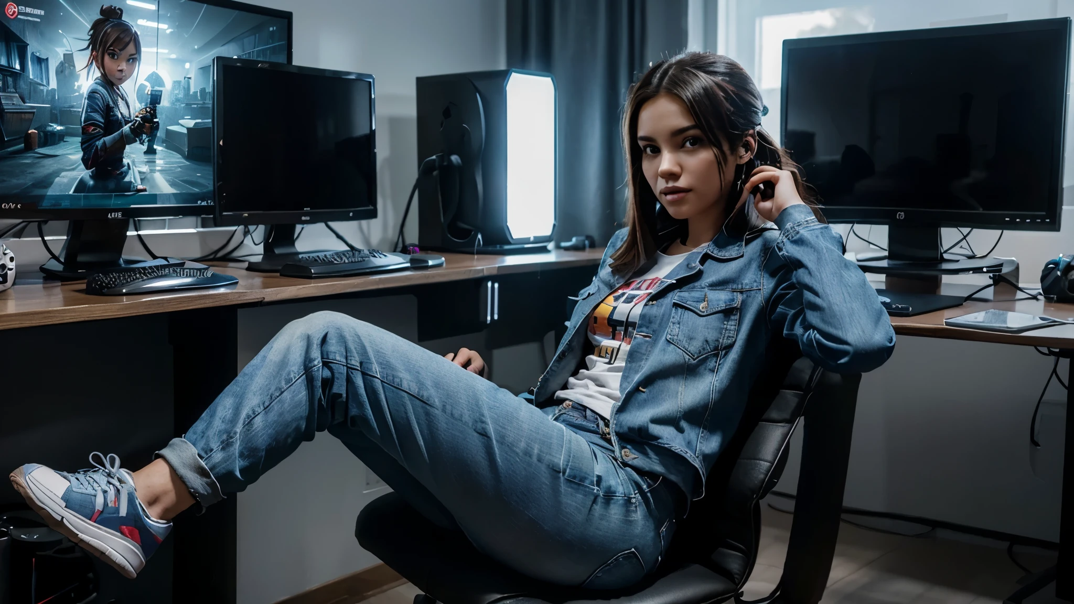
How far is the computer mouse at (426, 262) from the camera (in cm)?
187.5
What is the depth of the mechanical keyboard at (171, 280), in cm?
144.9
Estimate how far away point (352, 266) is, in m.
1.736
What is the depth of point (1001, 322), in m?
1.447
